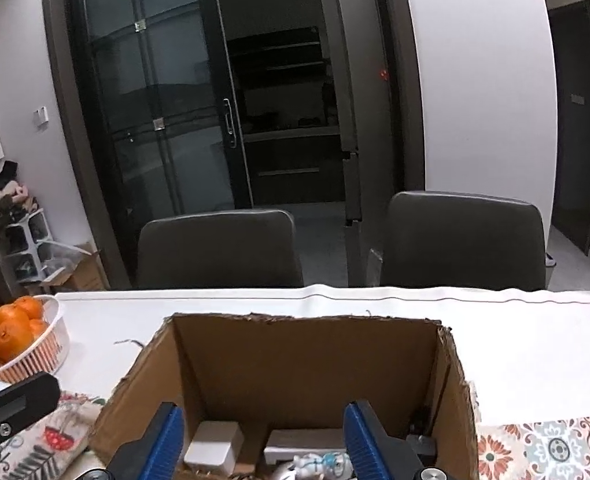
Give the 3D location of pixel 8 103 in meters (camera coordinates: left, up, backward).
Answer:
(1.499, 0.862, -1.388)

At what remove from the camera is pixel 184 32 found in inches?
51.58

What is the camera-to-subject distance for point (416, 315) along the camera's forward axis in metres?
0.513

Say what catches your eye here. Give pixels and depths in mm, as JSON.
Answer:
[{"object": "white square charger block", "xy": [214, 447], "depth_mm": 282}, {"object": "mask", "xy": [321, 465], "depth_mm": 244}]

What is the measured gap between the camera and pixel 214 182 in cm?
157.1

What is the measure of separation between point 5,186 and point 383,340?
207.2 cm

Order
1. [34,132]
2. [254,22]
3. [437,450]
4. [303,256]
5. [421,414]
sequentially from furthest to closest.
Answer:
1. [254,22]
2. [303,256]
3. [34,132]
4. [421,414]
5. [437,450]

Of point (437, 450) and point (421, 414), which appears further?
point (421, 414)

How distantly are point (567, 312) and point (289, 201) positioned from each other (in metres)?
3.040

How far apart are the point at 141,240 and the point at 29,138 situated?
138.4 cm

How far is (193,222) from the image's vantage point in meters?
0.727

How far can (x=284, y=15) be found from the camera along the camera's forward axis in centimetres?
288.0

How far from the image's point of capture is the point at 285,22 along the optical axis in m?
2.910

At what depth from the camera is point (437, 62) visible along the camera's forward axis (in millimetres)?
1127

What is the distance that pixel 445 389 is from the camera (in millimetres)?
225

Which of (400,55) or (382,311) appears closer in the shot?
(382,311)

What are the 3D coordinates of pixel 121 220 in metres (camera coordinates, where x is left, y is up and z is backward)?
(0.889, 0.134, -1.699)

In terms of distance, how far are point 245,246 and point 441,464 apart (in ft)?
1.822
